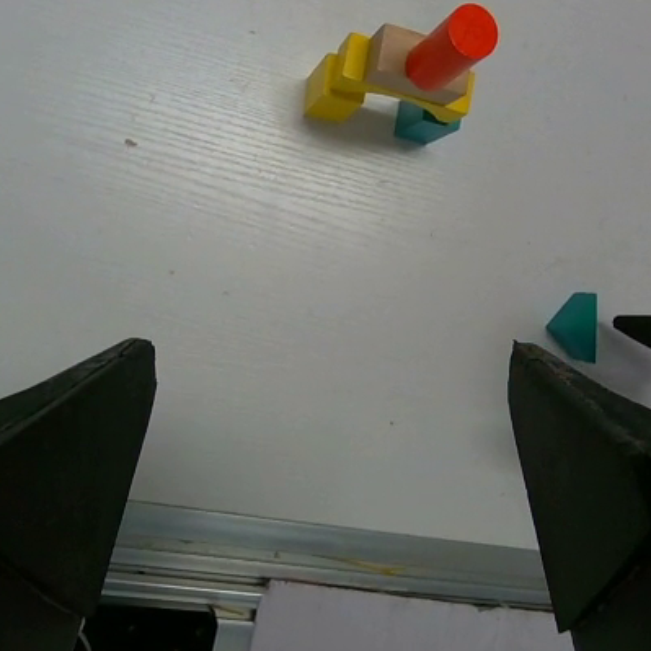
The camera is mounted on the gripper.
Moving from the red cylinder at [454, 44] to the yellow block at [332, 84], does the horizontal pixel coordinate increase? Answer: No
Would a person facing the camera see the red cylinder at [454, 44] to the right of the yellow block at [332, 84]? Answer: No
